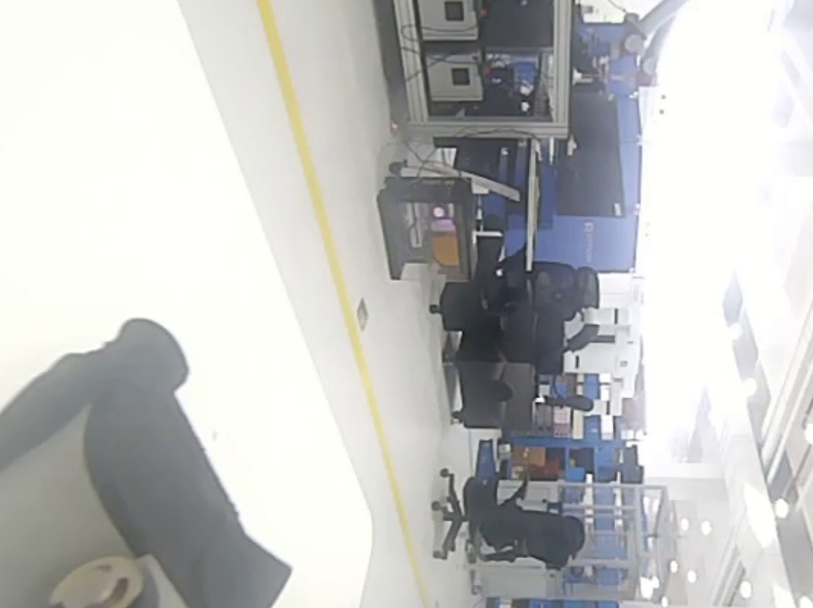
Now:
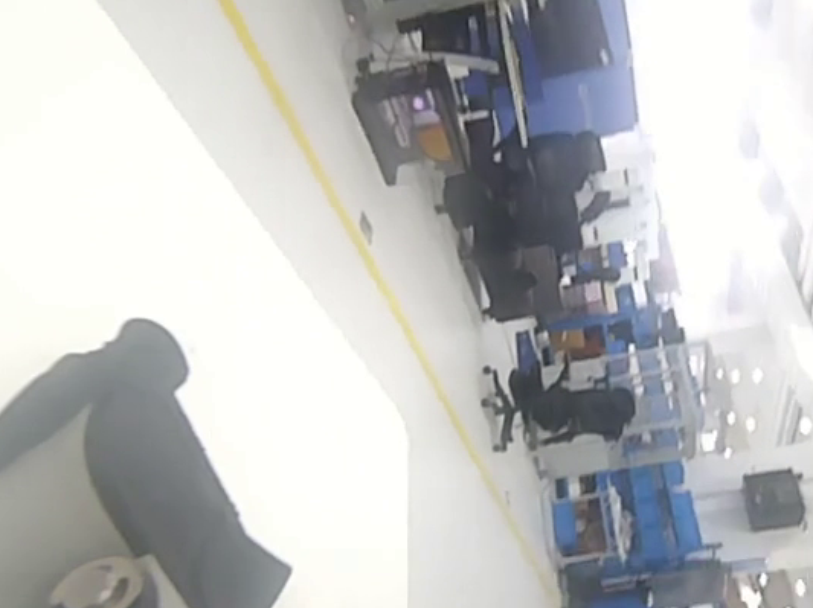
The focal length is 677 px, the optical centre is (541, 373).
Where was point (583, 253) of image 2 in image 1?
[561, 377]
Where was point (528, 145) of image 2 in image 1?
[531, 268]
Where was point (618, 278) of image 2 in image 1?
[590, 408]
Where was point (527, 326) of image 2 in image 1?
[491, 436]
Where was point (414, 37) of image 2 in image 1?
[447, 153]
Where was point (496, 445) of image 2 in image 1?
[437, 552]
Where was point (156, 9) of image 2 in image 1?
[223, 88]
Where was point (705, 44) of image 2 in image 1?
[707, 212]
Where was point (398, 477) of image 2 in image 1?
[356, 583]
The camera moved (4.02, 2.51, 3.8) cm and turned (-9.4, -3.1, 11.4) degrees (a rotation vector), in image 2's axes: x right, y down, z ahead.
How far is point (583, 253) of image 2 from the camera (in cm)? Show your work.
Match in image 1: (561, 377)
Lens distortion: small
Corrected for the turn = (561, 377) rotated by (9.4, 3.1, -11.4) degrees = (587, 258)
Parallax in y = 258 - 253 = 5 px, too small to triangulate
Depth by eye ~ 549.8 cm
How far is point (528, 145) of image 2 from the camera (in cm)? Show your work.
Match in image 1: (531, 268)
Lens distortion: small
Corrected for the turn = (531, 268) rotated by (9.4, 3.1, -11.4) degrees = (535, 152)
Parallax in x = 535 - 528 = 7 px, too small to triangulate
Depth by eye ~ 451.5 cm
